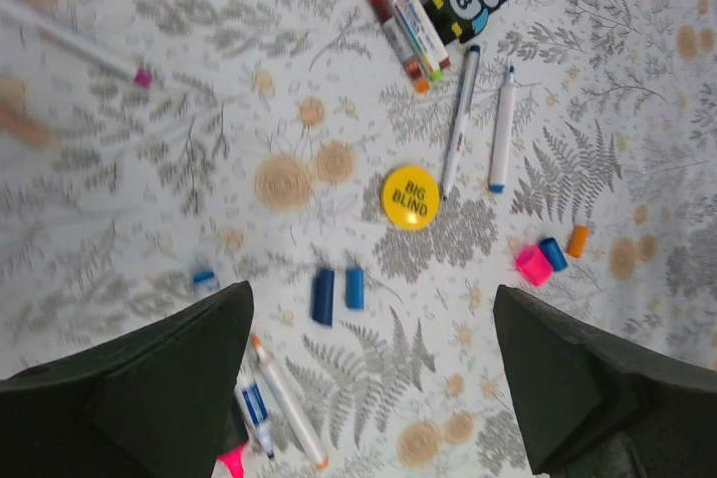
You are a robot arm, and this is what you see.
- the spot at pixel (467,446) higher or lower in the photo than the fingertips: Lower
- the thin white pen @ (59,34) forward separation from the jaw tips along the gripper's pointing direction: 16.1 centimetres
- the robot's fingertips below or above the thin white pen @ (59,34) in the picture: Below
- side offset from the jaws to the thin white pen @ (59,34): Left 17.8 centimetres
